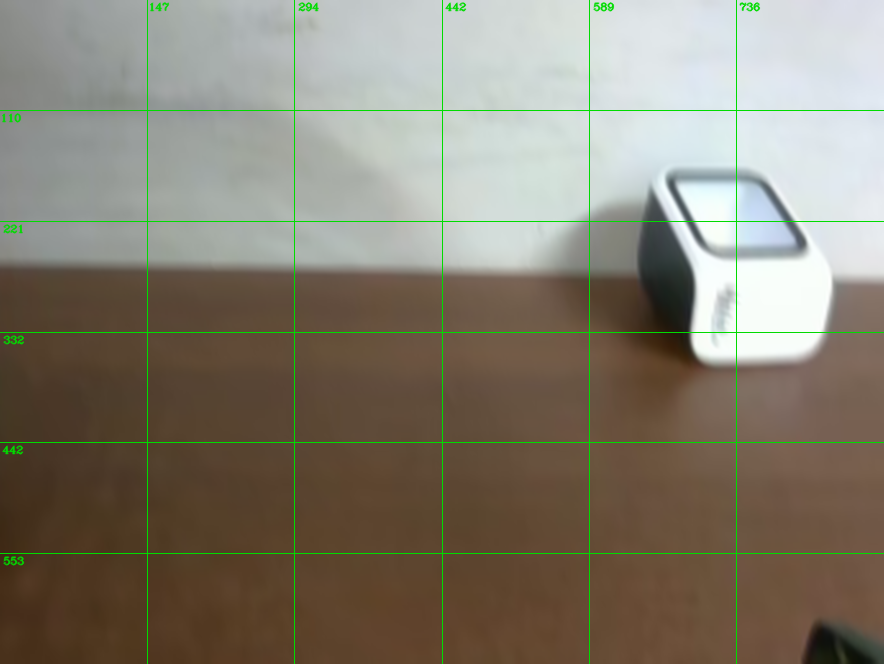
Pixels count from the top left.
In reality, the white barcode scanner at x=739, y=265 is 12 cm wide.
